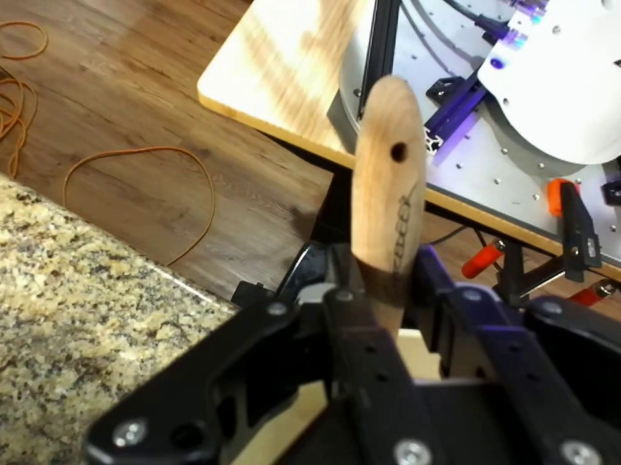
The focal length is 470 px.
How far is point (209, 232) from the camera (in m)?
1.39
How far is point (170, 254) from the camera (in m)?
1.34
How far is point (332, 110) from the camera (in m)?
0.49
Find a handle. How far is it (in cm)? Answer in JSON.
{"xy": [389, 170], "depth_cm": 14.0}
